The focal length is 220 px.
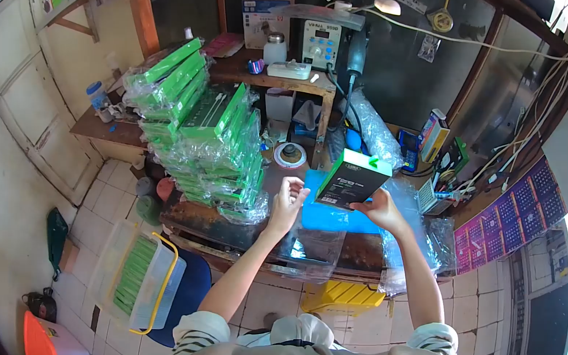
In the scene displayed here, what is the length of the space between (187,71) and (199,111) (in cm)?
9.2

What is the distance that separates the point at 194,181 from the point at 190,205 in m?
0.10

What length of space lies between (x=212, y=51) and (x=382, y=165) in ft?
1.74

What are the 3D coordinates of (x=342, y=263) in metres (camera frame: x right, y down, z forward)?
(0.148, 0.224, 0.537)

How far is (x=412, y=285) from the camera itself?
326mm

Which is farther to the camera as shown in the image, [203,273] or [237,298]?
[203,273]

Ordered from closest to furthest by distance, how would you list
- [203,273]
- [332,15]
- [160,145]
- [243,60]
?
[332,15] → [160,145] → [243,60] → [203,273]

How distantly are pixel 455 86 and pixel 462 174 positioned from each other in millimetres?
418

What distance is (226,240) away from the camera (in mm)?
573

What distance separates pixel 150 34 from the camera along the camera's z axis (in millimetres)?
353

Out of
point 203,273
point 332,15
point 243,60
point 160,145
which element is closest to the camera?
point 332,15

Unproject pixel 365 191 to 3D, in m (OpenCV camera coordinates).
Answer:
(0.151, 0.028, 0.398)

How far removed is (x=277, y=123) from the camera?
80.0 cm

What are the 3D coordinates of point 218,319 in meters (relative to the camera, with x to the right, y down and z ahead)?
(-0.107, 0.228, 0.296)

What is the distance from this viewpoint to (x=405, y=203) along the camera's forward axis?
2.055ft

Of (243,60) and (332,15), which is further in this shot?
(243,60)

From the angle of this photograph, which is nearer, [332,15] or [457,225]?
[332,15]

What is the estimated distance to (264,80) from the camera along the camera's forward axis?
479 mm

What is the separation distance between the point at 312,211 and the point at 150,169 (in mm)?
1218

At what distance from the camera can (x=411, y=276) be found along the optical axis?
0.33 metres

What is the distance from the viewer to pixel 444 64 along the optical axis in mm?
552

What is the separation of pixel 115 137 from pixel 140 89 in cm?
69.1

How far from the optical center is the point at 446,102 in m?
0.62
